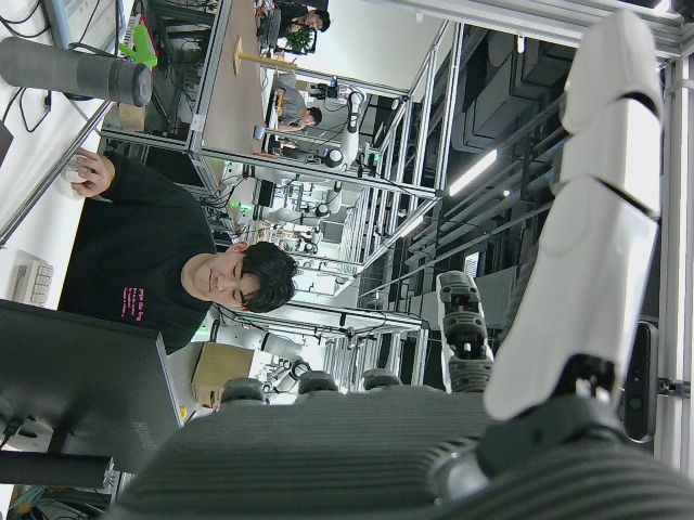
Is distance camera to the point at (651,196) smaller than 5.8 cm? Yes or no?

No.

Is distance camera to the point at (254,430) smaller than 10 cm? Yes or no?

No.

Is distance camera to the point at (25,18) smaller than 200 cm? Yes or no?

Yes.

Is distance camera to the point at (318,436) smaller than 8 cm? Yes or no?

No.

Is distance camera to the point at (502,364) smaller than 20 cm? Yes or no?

Yes.

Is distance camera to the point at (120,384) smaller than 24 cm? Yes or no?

No.

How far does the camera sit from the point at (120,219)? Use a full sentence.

Looking through the camera, the point at (120,219) is about 135.1 cm away.

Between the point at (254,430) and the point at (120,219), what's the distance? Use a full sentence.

The estimated distance from the point at (120,219) to the point at (254,430) is 134.2 cm.

